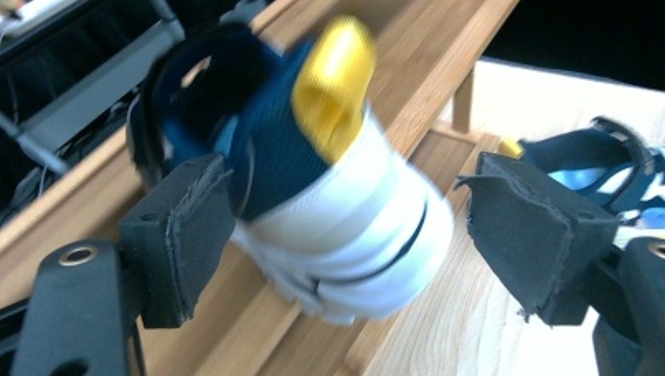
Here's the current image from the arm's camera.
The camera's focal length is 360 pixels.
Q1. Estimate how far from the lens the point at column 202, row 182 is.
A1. 86mm

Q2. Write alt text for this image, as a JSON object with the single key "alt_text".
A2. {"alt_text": "Blurry white and navy shoe with a yellow part between two dark gripper jaws, in front of a slatted wooden rack"}

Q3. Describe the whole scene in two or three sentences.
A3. Two dark, worn gripper pads frame a blurry white and navy shoe with a yellow part, seen against a slatted wooden rack. Another blue and white shoe is partly visible at the right, over a pale wood-look surface. A dark area with grey bars fills the upper left.

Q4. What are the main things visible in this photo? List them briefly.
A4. Gripper jaws, shoes, a slatted wooden rack, a pale floor

